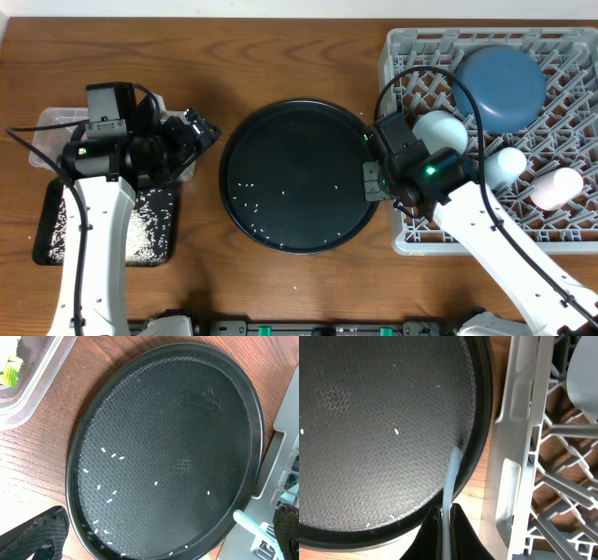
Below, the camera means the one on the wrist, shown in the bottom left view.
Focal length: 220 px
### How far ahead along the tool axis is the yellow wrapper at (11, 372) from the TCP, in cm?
The yellow wrapper at (11, 372) is 11.9 cm ahead.

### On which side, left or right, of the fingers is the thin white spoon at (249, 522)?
Right, judging by the image.

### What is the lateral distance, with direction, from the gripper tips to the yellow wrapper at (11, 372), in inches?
5.3 in to the left.

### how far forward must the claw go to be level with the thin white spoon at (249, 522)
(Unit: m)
Looks like 0.225 m.

